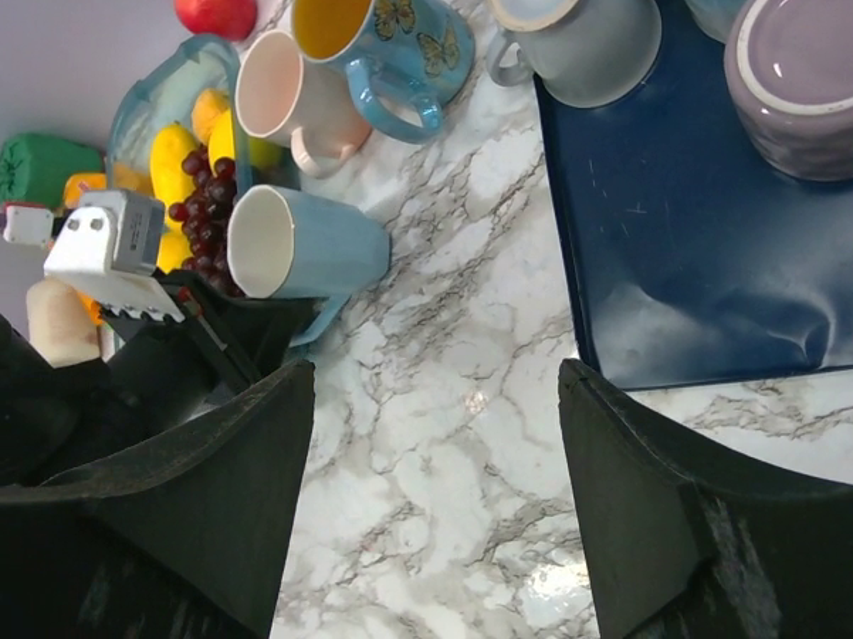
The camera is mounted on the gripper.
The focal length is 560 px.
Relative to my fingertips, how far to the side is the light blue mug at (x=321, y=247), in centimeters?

Left 9.3 centimeters.

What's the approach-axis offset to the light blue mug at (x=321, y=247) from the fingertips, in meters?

0.214 meters.

